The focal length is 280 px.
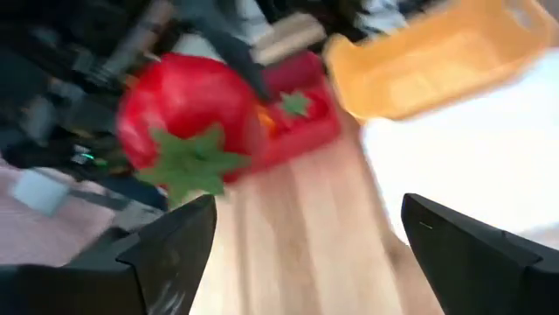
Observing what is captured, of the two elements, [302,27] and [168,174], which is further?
[302,27]

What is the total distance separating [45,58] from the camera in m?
0.35

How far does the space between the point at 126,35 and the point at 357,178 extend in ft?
0.96

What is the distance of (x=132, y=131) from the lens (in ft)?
0.36

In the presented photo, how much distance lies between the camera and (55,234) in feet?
4.10

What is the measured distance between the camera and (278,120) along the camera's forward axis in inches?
15.34

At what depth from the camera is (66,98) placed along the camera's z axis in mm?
170

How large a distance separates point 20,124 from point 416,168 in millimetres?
637

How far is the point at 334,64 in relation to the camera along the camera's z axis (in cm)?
36.3

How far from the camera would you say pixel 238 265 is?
1.273 feet

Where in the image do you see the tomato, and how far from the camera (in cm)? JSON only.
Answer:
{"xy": [179, 110], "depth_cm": 10.7}

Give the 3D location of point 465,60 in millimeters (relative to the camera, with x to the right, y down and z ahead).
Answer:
(238, -129, 368)

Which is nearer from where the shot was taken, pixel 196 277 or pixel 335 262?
pixel 196 277

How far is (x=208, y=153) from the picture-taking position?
0.374 ft

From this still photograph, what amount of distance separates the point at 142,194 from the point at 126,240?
1.08 metres

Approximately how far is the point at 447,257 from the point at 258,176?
0.37 meters

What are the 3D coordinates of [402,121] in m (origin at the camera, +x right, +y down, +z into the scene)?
(0.129, -0.041, 0.308)

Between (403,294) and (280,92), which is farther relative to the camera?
(280,92)
